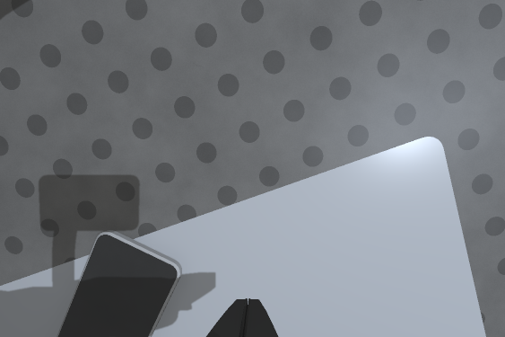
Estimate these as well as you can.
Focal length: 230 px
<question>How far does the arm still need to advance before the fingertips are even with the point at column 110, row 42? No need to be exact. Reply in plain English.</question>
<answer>For the fingertips to be even with the point at column 110, row 42, the arm must advance 6 centimeters.</answer>
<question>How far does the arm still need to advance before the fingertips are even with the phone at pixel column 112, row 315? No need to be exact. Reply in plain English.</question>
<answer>For the fingertips to be even with the phone at pixel column 112, row 315, the arm must advance 5 centimeters.</answer>
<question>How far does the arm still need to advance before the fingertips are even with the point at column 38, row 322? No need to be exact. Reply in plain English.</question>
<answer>For the fingertips to be even with the point at column 38, row 322, the arm must advance 6 centimeters.</answer>
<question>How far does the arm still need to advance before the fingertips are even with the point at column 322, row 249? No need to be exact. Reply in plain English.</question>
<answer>For the fingertips to be even with the point at column 322, row 249, the arm must advance 6 centimeters.</answer>
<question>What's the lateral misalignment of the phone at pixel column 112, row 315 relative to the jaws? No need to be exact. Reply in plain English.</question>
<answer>The left/right gap between the gripper fingers and the phone at pixel column 112, row 315 measures 12 centimeters left.</answer>
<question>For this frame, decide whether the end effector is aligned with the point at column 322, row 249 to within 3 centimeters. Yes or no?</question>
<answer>No</answer>
